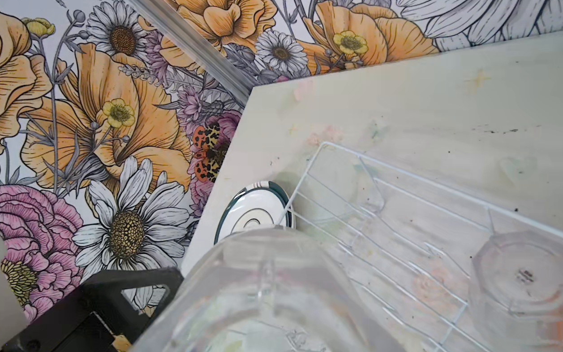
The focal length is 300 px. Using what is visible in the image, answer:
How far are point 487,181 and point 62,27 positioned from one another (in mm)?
738

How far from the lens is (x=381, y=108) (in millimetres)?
520

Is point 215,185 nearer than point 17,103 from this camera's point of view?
No

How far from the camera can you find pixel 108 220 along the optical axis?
25.31 inches

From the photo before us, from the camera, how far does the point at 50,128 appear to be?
55.9 cm

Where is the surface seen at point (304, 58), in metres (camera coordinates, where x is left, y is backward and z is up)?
(-0.049, -0.669, 0.234)

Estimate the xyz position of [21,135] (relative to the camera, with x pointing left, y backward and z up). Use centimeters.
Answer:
(47.3, -52.9, 6.8)

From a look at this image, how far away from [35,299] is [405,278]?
26.56 inches

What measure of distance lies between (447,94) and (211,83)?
22.03 inches

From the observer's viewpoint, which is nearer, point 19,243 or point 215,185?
point 19,243

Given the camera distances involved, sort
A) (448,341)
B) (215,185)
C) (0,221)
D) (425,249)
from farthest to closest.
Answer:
(215,185), (0,221), (425,249), (448,341)

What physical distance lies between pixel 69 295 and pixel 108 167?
1.666ft

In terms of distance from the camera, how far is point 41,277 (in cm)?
56.4

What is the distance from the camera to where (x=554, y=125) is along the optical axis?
1.176 feet

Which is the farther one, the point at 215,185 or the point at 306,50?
the point at 215,185

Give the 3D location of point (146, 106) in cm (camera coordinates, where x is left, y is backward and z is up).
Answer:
(31.0, -68.4, 14.6)

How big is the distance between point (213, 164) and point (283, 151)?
0.885ft

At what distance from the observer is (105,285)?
0.655ft

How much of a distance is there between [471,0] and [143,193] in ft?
2.252

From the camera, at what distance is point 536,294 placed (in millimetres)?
223

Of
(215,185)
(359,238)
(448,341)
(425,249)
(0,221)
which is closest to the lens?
(448,341)

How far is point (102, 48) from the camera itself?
2.007 feet

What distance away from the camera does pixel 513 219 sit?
343 mm
